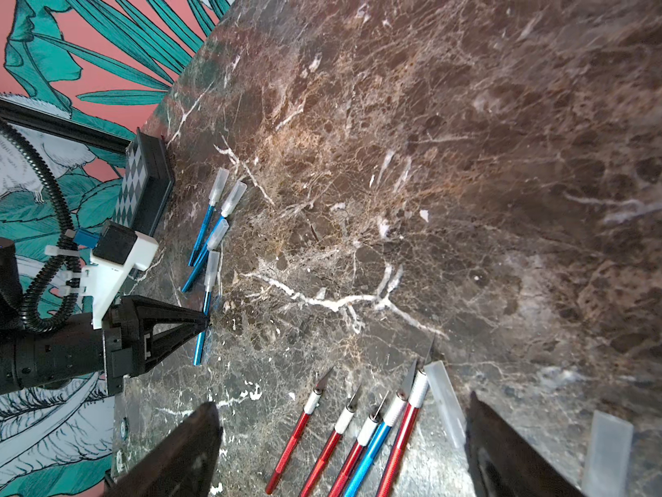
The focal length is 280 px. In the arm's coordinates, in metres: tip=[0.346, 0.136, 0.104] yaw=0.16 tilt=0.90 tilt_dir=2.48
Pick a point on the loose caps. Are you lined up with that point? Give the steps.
Loose caps: pixel (445, 401)
Where the gripper would land if it went straight down: (436, 370)
Error right in the picture ≈ 0.004 m
Error up in the picture ≈ -0.014 m
Picture right, in the arm's axes = (cos(yaw), sin(yaw)) = (cos(0.16), sin(0.16)) = (0.987, 0.159)
Picture up, in the arm's axes = (-sin(yaw), cos(yaw)) = (-0.159, 0.987)
Move = error right * picture right + error up * picture up = 0.004 * (0.987, 0.159) + (-0.014) * (-0.159, 0.987) = (0.006, -0.013) m
New position = tip + move = (0.346, 0.136) + (0.006, -0.013) = (0.352, 0.123) m
Distance to move = sqrt(0.006^2 + (-0.013)^2) = 0.014 m
Lined up (within 0.02 m)? 0.014 < 0.02, so yes
